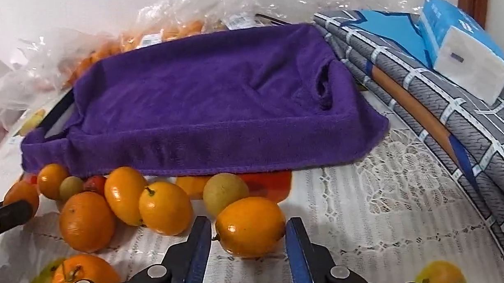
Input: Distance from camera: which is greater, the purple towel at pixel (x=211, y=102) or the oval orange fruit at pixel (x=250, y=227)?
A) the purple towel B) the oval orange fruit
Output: A)
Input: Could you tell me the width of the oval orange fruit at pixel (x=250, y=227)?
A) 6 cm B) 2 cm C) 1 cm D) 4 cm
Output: D)
